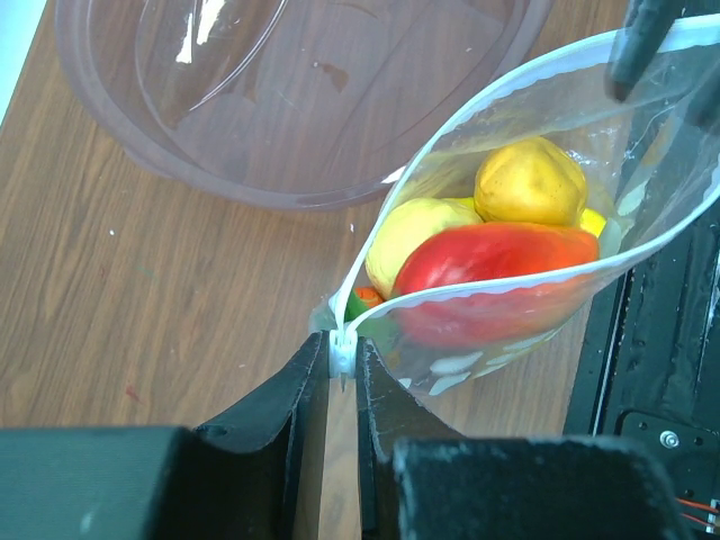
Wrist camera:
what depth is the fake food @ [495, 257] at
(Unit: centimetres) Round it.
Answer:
18 centimetres
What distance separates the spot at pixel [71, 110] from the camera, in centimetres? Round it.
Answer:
52 centimetres
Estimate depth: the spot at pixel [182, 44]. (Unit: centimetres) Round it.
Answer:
50 centimetres
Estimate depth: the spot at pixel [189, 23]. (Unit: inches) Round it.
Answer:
20 inches
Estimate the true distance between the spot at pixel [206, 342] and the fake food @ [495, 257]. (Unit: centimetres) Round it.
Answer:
35 centimetres
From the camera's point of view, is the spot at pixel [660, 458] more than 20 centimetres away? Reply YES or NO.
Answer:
YES
